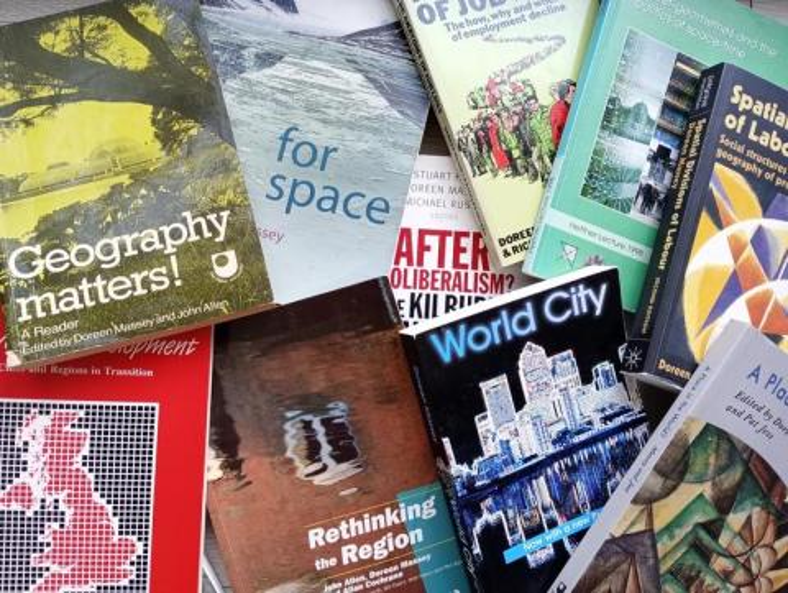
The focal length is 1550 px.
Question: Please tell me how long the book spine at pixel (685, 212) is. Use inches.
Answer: 8.3

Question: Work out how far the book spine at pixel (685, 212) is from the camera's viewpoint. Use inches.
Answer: 40.6

